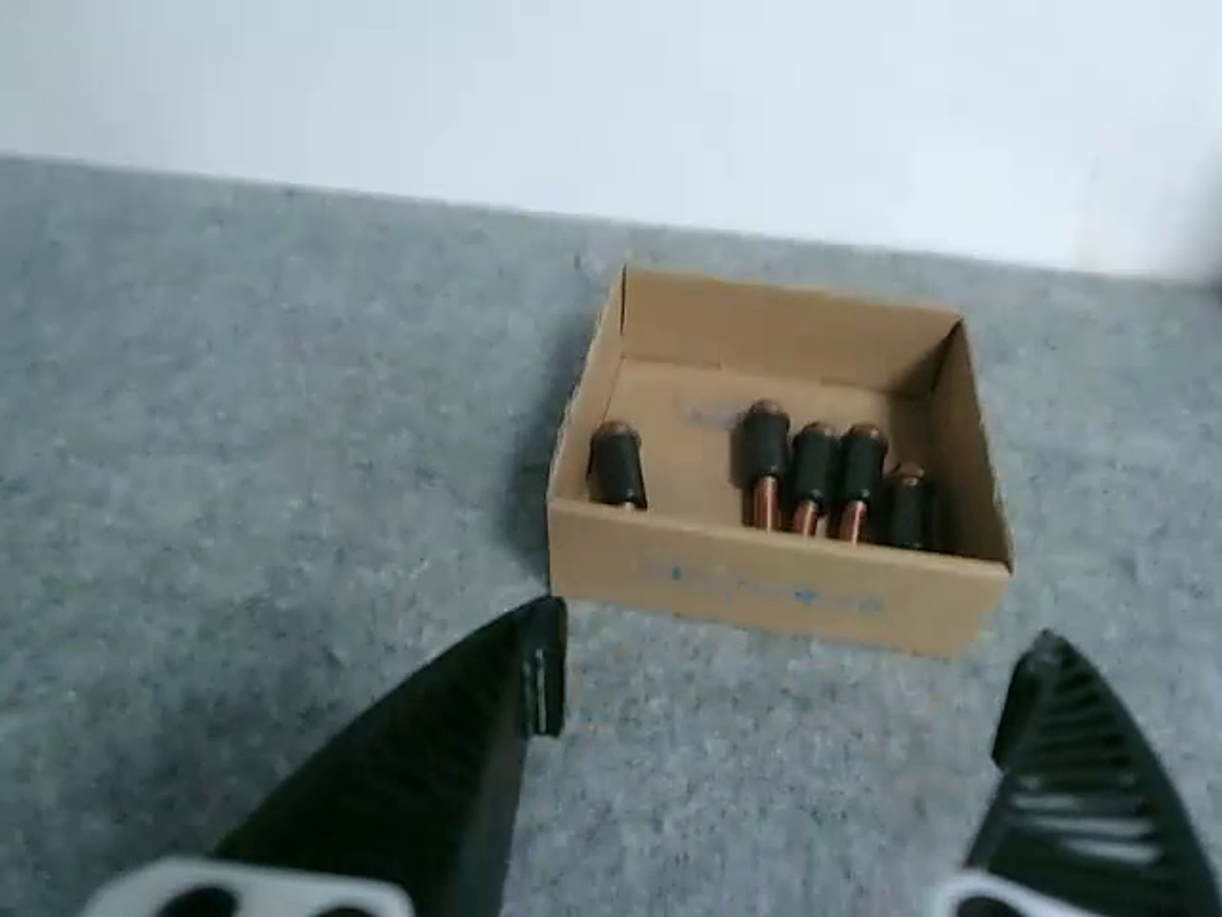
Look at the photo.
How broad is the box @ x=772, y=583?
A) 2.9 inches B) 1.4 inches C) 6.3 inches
C)
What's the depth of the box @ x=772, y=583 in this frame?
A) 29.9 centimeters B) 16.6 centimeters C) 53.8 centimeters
A)
